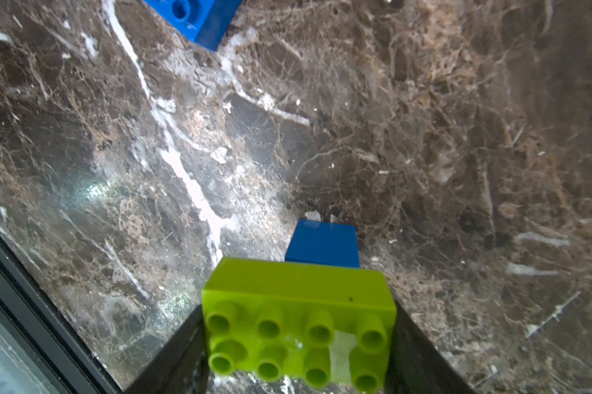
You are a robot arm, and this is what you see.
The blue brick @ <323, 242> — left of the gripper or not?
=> No.
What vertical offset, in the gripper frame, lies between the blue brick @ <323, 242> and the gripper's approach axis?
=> Up: 9 mm.
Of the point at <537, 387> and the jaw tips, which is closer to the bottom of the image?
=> The point at <537, 387>.
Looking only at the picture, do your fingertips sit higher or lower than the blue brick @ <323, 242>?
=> Lower.
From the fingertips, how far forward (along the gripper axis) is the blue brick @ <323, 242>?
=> 29 mm.
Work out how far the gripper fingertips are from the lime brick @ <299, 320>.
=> 18 mm.
